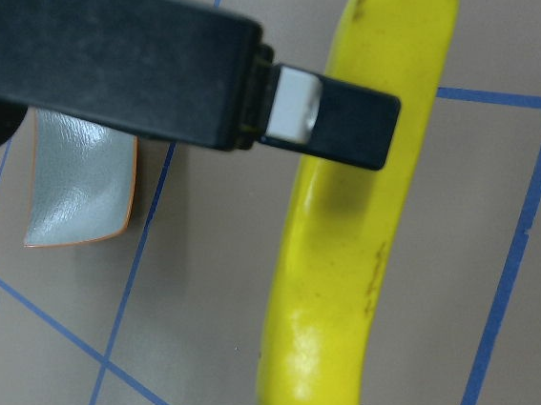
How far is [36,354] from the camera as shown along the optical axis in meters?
0.640

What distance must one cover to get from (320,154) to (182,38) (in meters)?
0.046

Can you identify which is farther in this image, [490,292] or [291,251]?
[490,292]

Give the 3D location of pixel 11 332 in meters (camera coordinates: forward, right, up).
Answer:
(0.682, -0.403, -0.202)

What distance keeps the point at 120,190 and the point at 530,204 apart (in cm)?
42.0

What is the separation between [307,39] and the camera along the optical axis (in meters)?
0.481

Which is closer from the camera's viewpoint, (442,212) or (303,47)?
(442,212)

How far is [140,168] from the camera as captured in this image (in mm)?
587

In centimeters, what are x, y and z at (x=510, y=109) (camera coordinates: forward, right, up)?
(36.5, 19.9, 7.7)

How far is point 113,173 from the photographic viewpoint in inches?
21.19

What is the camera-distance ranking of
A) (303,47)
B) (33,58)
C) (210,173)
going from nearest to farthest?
(33,58) → (303,47) → (210,173)

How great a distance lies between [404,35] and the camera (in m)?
0.131

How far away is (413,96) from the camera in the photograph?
135 millimetres

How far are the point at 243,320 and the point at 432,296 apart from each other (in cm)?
19.4

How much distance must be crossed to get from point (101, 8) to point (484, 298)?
0.355 metres

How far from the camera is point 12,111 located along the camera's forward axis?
0.138m

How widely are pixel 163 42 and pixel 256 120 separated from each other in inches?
1.06

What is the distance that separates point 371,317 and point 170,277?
0.425 metres

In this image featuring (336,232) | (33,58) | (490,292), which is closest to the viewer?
(33,58)

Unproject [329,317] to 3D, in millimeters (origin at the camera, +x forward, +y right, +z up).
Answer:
(134, 18, -35)

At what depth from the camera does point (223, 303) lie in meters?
0.484

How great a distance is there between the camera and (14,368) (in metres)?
0.664

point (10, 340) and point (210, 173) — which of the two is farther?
point (10, 340)
